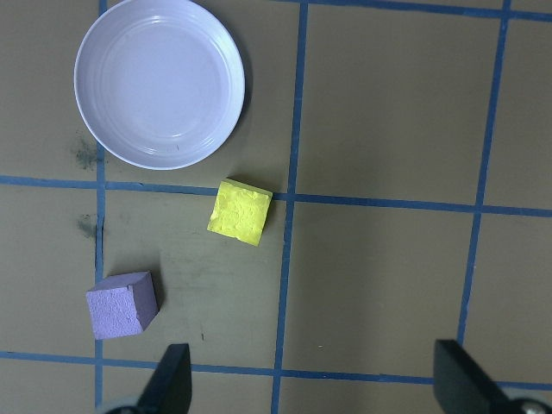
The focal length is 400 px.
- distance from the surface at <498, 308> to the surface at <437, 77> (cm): 31
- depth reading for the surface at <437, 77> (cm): 49
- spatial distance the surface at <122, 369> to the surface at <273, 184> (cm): 32
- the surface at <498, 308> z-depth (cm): 52
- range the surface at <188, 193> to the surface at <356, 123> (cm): 23
